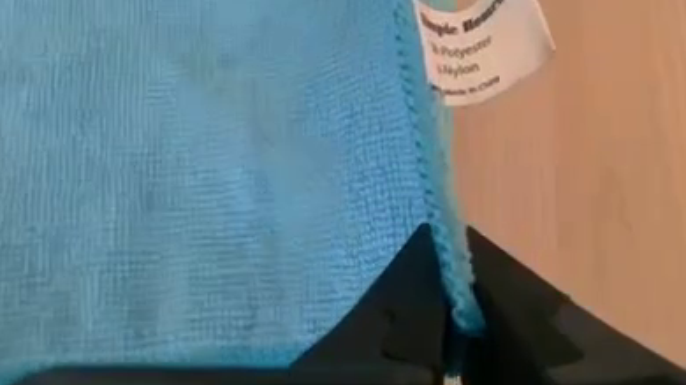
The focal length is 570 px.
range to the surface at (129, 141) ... 15.1 centimeters
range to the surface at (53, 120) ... 15.3 centimeters
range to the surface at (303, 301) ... 13.4 centimeters
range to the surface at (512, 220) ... 14.9 centimeters
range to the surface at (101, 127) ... 15.2 centimeters
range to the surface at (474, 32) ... 13.7 centimeters
